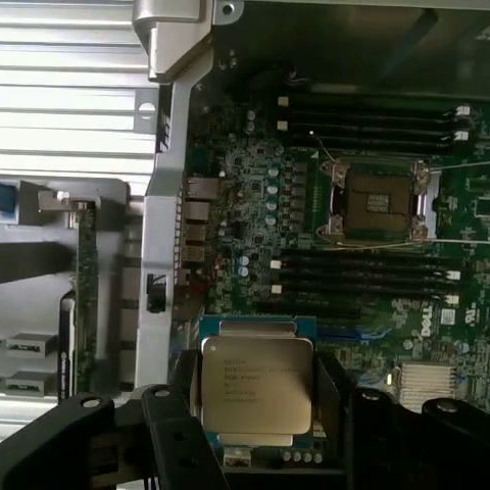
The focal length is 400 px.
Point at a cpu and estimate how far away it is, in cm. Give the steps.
Pixel: (257, 386)
Edge pixels: (254, 445), (256, 318)
Size in the image = sqrt((256 - 254)^2 + (445 - 318)^2) = 127 px
Real size ≈ 4.3 cm
Depth = focal length * real size / size in the image = 400 * 4.3 / 127 = 13.5 cm
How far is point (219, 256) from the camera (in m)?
0.35
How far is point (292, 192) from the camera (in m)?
0.35
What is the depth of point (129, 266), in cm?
37.7
